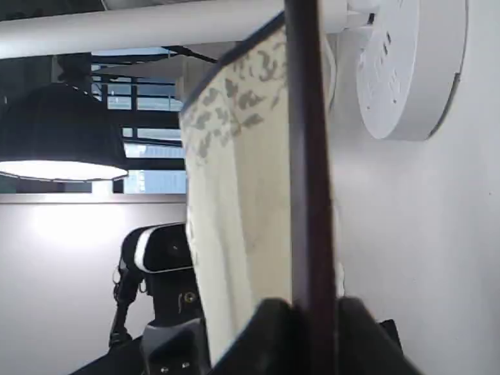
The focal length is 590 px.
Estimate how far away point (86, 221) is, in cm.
428.8
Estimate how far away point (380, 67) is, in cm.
43.0
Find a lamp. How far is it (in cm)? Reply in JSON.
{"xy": [56, 145], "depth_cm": 337.8}
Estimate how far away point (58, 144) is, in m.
3.381
